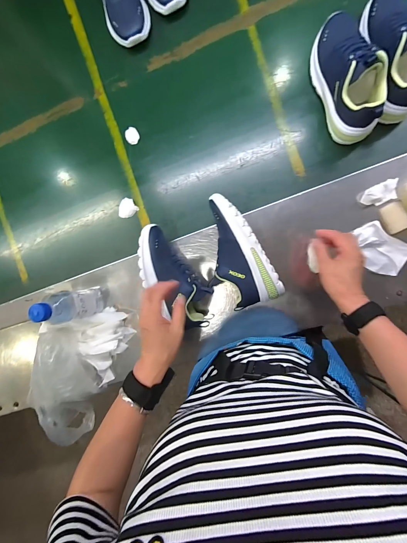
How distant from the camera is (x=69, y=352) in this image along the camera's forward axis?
538 millimetres

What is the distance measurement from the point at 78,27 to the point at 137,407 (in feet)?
2.552

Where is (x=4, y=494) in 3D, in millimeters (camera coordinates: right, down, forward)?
(-1172, 1312, 1465)

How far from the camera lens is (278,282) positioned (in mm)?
441

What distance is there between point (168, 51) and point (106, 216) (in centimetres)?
37.5

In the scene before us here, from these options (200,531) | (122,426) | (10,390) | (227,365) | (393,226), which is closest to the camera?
(200,531)

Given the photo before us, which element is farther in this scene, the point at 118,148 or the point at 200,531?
the point at 118,148

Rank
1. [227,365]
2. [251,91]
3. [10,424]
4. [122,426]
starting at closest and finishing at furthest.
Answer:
[122,426] < [227,365] < [251,91] < [10,424]

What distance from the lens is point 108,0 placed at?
0.495 metres

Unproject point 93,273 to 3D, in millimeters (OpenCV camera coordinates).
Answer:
(-264, 4, 595)

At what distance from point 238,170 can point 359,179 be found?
0.235 metres

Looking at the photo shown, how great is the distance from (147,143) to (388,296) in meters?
0.593

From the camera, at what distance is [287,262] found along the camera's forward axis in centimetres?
59.8

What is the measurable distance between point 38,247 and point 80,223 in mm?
120

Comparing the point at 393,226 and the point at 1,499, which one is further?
the point at 1,499

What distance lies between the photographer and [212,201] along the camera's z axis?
0.459 meters

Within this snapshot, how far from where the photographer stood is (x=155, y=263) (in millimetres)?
467

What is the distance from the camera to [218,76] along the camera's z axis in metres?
0.526

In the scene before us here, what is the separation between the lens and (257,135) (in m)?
0.528

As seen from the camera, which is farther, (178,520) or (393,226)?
(393,226)

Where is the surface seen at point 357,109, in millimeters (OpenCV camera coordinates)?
(260, -273, 421)

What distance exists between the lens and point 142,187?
0.565m

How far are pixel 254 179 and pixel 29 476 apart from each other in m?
2.135
